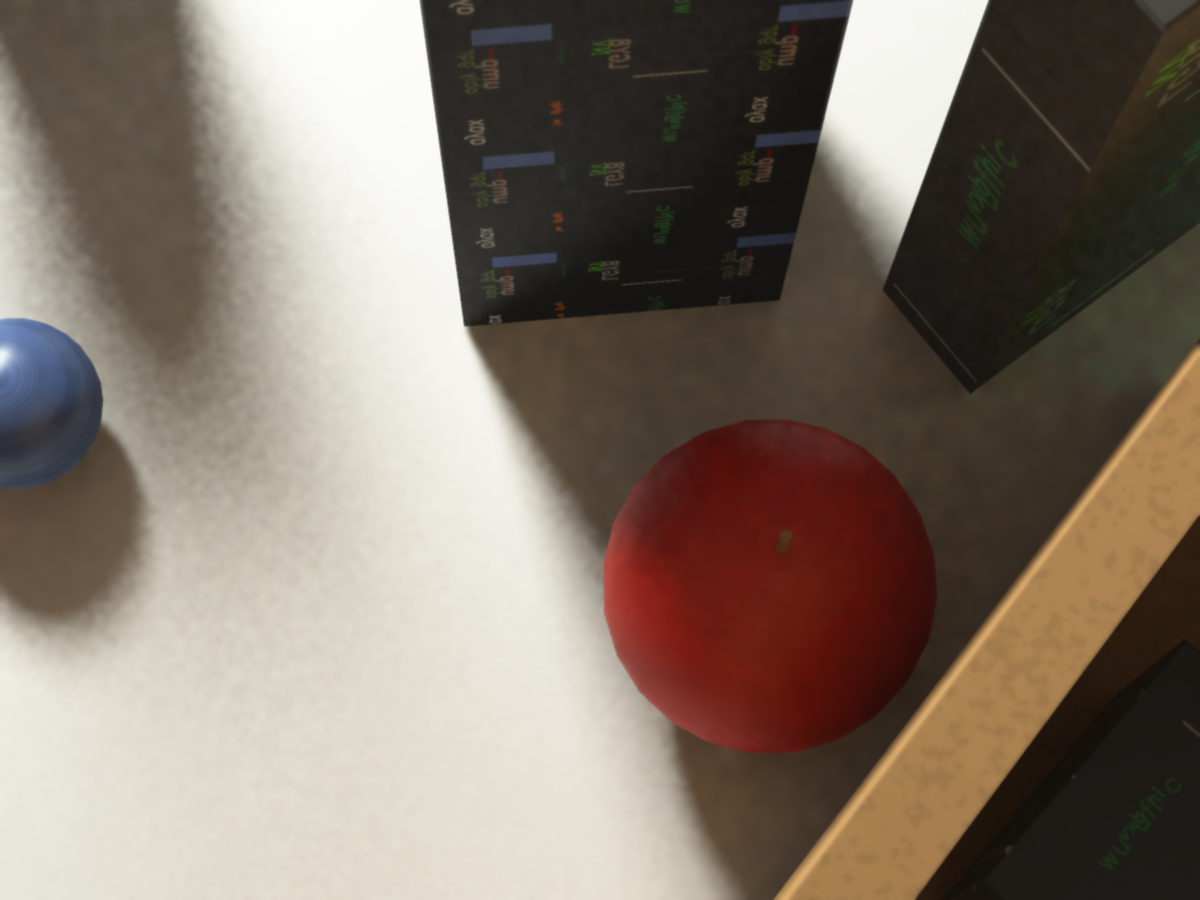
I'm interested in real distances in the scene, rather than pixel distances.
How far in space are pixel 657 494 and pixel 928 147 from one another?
5.48 inches

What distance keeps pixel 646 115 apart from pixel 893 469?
0.449ft

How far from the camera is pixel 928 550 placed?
499 millimetres

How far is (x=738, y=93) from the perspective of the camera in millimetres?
450

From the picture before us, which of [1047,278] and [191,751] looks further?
[191,751]

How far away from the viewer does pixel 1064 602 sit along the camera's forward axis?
1.053 ft

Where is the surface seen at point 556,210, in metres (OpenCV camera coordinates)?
(-0.009, -0.052, 0.498)

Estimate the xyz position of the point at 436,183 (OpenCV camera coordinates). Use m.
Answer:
(-0.041, -0.066, 0.575)

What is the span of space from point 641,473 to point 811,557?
3.32 inches

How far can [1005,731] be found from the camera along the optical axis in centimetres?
31.6

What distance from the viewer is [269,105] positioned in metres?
0.581

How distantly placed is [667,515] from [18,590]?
16.3 cm

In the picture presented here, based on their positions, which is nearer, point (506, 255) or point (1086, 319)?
point (506, 255)

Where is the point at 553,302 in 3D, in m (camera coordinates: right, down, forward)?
(-0.011, -0.035, 0.553)

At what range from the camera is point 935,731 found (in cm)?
31.6

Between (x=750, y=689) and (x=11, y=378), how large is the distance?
180 millimetres

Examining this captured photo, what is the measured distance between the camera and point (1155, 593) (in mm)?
544

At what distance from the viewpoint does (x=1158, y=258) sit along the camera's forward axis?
1.875 ft

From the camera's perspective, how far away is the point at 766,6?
41.6 centimetres

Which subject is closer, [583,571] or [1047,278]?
[1047,278]

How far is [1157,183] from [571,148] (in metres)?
0.126
